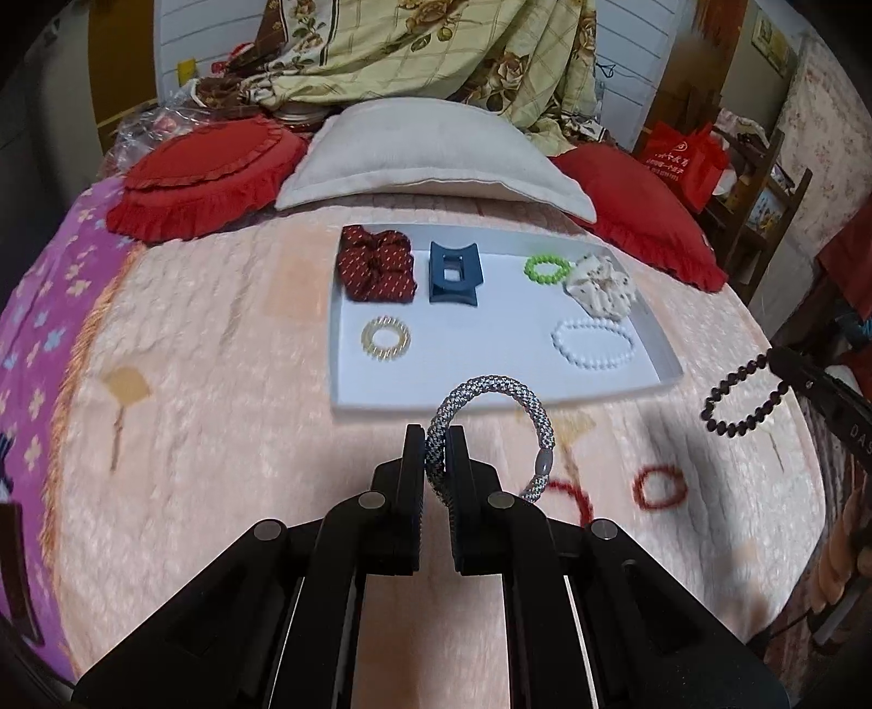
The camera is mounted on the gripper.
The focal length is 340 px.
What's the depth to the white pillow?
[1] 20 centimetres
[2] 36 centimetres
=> 2
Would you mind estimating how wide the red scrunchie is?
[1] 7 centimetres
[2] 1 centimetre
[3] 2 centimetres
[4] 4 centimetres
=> 1
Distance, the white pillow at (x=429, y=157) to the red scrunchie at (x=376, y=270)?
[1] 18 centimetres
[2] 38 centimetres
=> 1
